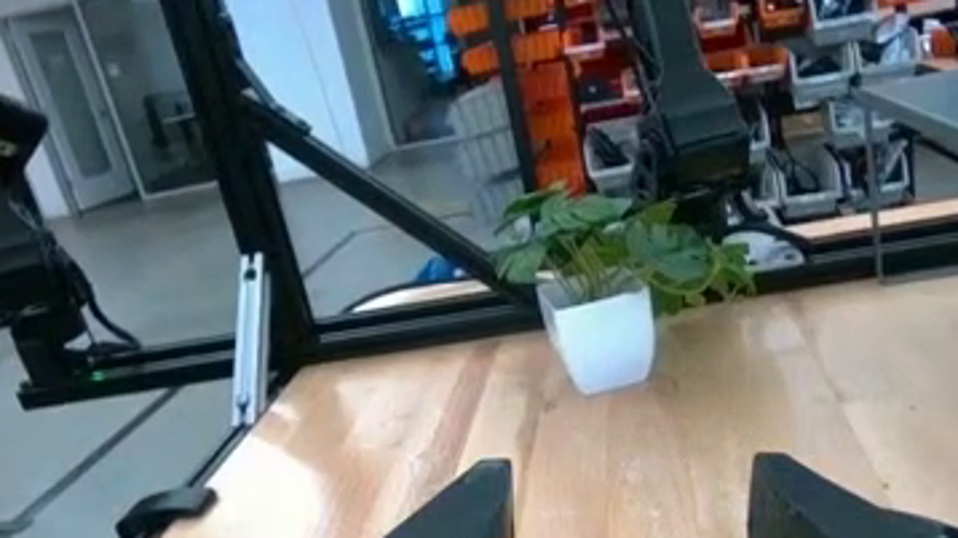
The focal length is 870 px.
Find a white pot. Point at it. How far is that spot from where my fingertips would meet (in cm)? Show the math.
Where the fingertips would meet: pixel (623, 491), depth ~ 10.9 cm
White pot: pixel (603, 333), depth ~ 55.9 cm
Ahead = object depth - fingertip depth = 55.9 - 10.9 = 45.0 cm
Right of the fingertips ~ 3.1 cm
Down from the fingertips ~ -2.5 cm
Distance = sqrt(ahead**2 + right**2 + down**2) = sqrt(45.0**2 + 3.1**2 + (-2.5)**2) = 45.2 cm
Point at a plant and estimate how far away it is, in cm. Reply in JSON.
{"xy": [603, 244], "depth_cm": 54.8}
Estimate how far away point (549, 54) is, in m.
2.474
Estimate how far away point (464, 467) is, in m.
0.525
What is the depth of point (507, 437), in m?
0.548
